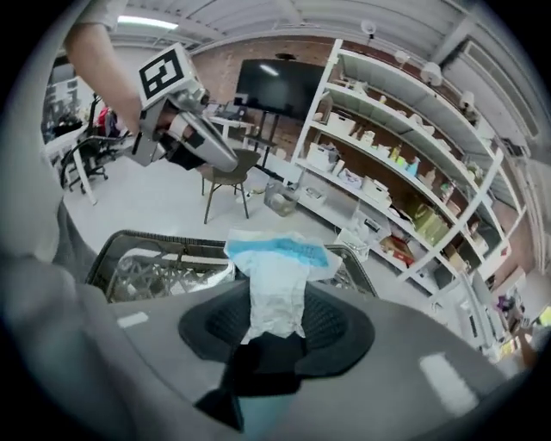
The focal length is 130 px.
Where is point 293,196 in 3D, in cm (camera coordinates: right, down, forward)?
(18.9, -24.6, 154.8)

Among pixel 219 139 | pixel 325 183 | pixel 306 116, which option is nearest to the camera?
pixel 219 139

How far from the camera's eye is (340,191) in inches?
72.55

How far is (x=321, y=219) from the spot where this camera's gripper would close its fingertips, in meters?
1.71

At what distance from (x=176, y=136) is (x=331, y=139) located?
6.568 ft

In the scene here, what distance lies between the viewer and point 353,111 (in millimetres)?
1253

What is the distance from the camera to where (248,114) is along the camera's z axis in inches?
77.34

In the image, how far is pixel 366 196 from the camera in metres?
1.17

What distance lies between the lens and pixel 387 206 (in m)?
1.12

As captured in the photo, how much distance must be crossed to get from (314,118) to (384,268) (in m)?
1.97

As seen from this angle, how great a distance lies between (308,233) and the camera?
4.663 ft

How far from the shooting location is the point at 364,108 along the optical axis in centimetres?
99.7

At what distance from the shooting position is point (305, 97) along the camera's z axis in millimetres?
1156

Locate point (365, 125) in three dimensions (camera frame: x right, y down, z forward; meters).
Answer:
(1.150, -1.203, 1.294)

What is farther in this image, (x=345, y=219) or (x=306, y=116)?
(x=345, y=219)

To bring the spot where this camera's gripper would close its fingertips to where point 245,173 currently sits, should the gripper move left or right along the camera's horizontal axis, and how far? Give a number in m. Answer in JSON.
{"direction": "left", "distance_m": 0.249}

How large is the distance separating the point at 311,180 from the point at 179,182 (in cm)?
188.4

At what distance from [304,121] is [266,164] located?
1122 mm

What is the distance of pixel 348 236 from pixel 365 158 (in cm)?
113.3

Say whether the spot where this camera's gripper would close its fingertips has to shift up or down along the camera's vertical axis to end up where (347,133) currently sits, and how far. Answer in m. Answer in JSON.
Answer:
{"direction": "up", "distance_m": 0.855}

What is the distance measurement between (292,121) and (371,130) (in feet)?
3.78

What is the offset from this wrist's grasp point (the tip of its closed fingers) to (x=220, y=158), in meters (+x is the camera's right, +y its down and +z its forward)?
(-0.068, -0.130, 0.049)

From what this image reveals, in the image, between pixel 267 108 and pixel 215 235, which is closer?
pixel 215 235

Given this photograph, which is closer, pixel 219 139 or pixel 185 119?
pixel 185 119

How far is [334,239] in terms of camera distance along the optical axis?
4.828 feet

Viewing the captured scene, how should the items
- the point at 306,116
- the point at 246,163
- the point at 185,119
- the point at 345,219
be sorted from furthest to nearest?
the point at 345,219 > the point at 306,116 > the point at 246,163 > the point at 185,119

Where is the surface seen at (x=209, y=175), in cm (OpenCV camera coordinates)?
(-54.9, -33.8, 95.3)
